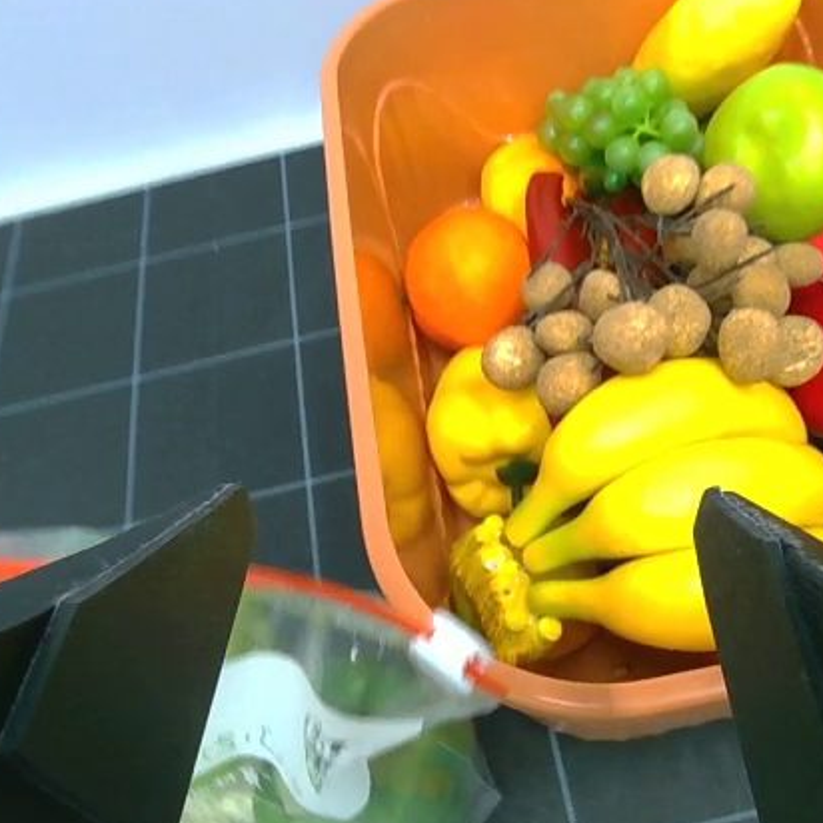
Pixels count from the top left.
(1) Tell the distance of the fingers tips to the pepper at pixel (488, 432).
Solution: Roughly 20.0 centimetres
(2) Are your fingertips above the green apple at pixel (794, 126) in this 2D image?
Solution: No
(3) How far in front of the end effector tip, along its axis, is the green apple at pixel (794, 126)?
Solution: Roughly 21.5 centimetres
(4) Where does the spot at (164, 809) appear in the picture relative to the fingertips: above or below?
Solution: Below
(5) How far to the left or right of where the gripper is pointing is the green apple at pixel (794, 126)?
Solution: 12.9 centimetres to the right
